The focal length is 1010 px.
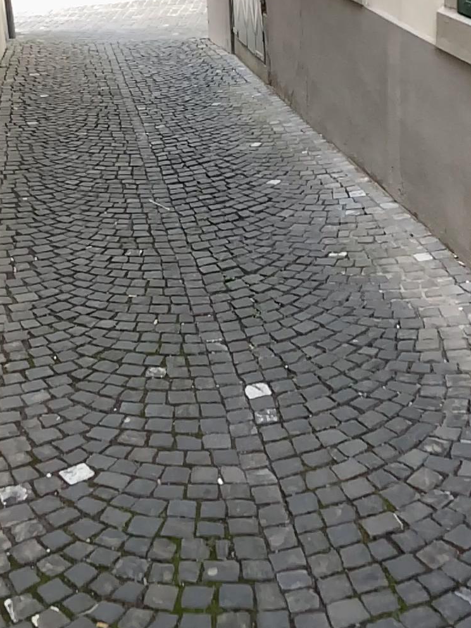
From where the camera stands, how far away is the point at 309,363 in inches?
136

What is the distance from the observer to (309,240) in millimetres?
4481

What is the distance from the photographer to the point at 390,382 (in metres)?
3.29

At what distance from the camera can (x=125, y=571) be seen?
2507 mm

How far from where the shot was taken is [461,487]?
2.74 meters

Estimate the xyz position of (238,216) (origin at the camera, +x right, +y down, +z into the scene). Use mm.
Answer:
(16, -467, 4815)

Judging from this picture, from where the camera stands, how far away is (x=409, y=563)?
250 cm

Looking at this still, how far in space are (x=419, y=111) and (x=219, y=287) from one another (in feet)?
3.95

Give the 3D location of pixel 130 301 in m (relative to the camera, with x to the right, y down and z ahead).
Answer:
(-0.41, -0.05, 3.96)

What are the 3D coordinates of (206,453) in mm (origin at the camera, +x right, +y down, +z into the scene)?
(-84, 398, 2987)

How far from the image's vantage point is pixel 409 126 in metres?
4.51

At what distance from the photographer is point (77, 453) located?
117 inches

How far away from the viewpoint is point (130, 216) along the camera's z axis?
4.86 metres
